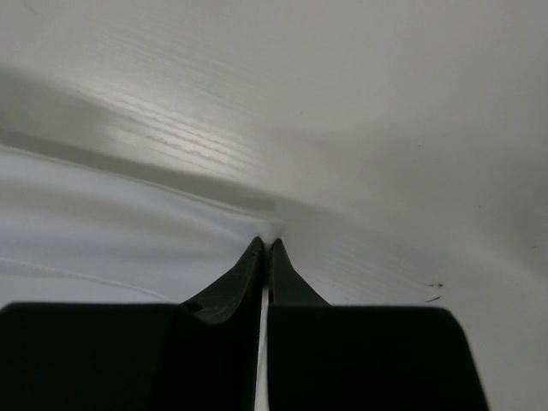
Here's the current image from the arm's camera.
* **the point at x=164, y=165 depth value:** 23.3 centimeters
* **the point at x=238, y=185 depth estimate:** 23.5 centimeters
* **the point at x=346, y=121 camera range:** 22.8 centimeters
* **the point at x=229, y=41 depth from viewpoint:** 22.3 centimeters
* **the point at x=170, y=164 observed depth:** 23.3 centimeters
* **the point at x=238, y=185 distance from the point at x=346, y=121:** 8.6 centimeters
